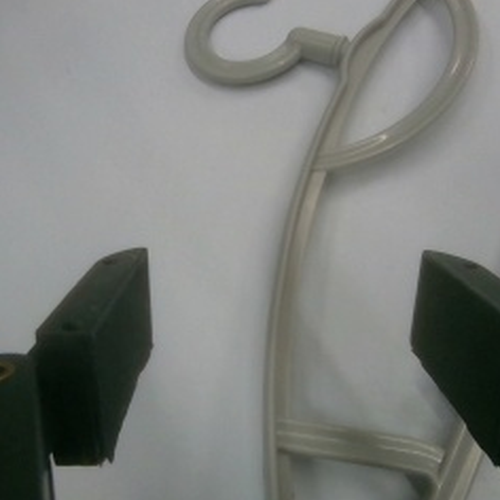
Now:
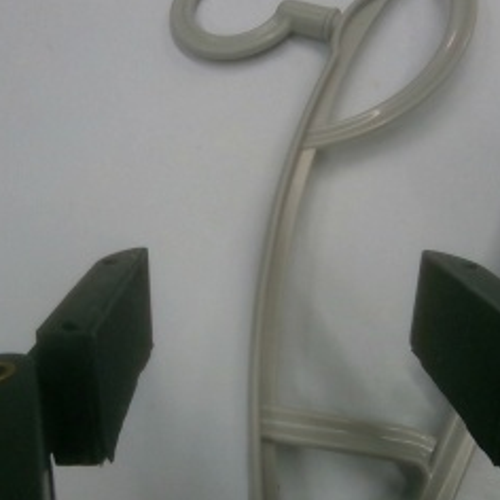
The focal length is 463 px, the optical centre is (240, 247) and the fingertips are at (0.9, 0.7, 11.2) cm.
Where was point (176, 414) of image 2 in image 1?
[191, 424]
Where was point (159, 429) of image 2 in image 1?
[173, 438]
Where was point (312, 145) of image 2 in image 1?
[323, 167]
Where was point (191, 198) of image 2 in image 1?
[204, 215]
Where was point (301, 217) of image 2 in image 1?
[313, 236]
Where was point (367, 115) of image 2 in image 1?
[376, 139]
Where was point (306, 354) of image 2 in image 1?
[319, 368]
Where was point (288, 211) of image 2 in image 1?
[300, 230]
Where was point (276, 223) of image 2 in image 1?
[289, 243]
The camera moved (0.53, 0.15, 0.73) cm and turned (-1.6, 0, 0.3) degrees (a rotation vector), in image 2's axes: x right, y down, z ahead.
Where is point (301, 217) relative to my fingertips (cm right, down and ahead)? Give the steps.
Same point in image 1: (313, 236)
Lens distortion: small, but the shift is too small to rely on once the turn is undone
Depth by eye ≈ 17.5 cm
Right of the camera = (x - centre x) · depth / focal length = (301 - 240) · 17.5 / 463 = 2.3 cm
Down from the camera = (y - centre y) · depth / focal length = (217 - 247) · 17.5 / 463 = -1.1 cm
From the fingertips = (right, down, depth) - fingertips = (2.3, -1.1, 17.5) - (0.9, 0.7, 11.2) = (1.4, -1.8, 6.3) cm
Between the fingers? no
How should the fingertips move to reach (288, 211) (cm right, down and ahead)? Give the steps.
Same point in image 1: (300, 230)
Lens distortion: small
With the camera's turn undone = (300, 230) rotated by (1.6, 0, -0.3) degrees = (300, 217)
Shift in x = 300 - 288 = 12 px
Pixels from centre = 300 - 240 = 60 px
Depth = (focal length · move right - pixels from centre · move ahead) / shift = (463 · 0.53 - 60 · 0.73) / 12 = (245.39 - 43.8) / 12 = 201.59 / 12 = 16.8 cm
Right of the camera = (x - centre x) · depth / focal length = (288 - 240) · 16.8 / 463 = 1.7 cm
Down from the camera = (y - centre y) · depth / focal length = (211 - 247) · 16.8 / 463 = -1.3 cm
From the fingertips = (right, down, depth) - fingertips = (1.7, -1.3, 16.8) - (0.9, 0.7, 11.2) = (0.8, -2.0, 5.6) cm
Between the fingers? no
